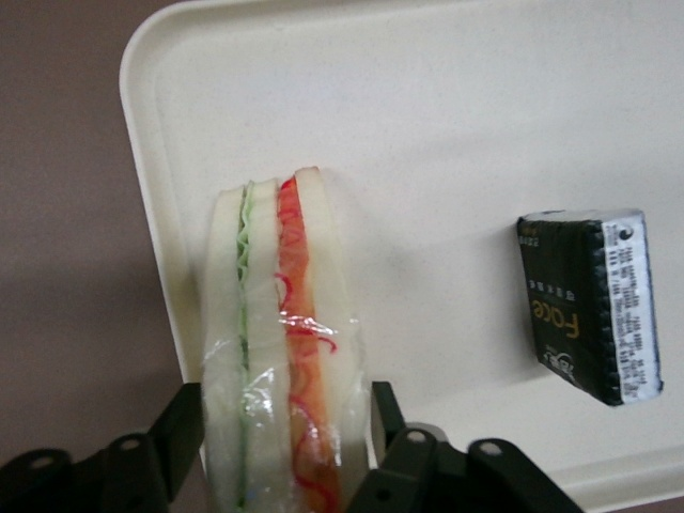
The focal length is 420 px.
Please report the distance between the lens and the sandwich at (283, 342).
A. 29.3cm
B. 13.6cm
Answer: B.
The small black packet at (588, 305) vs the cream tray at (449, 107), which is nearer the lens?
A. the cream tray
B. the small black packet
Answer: B.
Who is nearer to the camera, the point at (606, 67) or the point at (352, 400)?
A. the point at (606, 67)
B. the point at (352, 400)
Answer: B.
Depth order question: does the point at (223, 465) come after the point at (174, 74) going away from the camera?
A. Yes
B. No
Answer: B.
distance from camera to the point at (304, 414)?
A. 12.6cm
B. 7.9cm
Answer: A.
